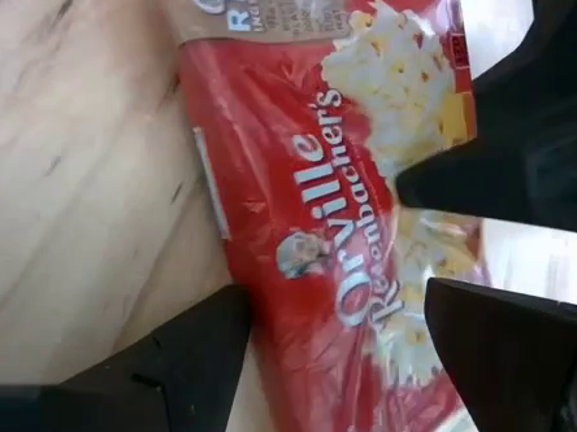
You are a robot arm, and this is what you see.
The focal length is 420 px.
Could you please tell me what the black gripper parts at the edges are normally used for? Grasping and holding objects.
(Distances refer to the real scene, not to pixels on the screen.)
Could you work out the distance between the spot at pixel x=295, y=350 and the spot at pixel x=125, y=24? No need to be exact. 3 inches
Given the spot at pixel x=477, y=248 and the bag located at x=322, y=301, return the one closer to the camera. the bag located at x=322, y=301
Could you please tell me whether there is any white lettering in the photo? Yes, there is white lettering in the photo.
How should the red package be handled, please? Grip it gently to avoid tearing it.
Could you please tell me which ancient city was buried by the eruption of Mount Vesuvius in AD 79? Pompeii was buried by the eruption of Mount Vesuvius in AD 79.
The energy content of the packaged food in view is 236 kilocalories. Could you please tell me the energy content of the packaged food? The energy content of the packaged food is 236 kilocalories.
